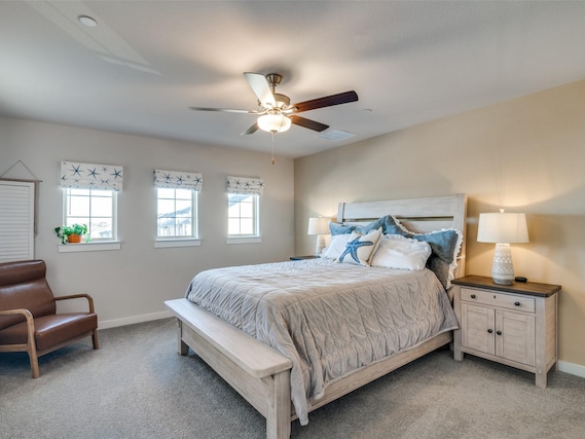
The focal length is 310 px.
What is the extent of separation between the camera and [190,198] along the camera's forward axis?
4761 millimetres

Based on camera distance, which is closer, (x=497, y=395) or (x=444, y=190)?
(x=497, y=395)

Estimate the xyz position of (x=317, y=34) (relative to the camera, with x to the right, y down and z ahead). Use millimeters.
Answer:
(159, -1205, 2001)

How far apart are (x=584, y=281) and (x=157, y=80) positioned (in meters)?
4.11

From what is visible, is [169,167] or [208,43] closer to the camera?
[208,43]

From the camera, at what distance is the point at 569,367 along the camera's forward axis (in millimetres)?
2820

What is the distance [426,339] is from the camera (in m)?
2.82

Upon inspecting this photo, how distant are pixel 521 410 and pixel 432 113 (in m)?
2.89

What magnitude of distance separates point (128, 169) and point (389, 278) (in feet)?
12.0

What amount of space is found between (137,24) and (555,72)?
323cm

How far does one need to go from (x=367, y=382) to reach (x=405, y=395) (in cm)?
33

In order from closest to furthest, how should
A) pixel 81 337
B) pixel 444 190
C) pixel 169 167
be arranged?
pixel 81 337 → pixel 444 190 → pixel 169 167

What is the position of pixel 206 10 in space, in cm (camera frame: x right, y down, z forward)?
(-50, -120, 175)

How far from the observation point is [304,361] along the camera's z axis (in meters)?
1.95

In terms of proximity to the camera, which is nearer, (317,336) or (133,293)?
(317,336)

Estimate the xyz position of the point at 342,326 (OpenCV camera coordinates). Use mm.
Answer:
(365, 778, 2243)

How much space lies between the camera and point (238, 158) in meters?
5.14

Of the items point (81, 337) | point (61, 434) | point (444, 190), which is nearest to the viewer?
point (61, 434)

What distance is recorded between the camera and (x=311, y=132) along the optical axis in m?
4.16

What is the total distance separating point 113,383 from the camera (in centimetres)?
259

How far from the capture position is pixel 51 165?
367cm

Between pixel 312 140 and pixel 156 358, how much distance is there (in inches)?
136

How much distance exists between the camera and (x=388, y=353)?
8.08 feet
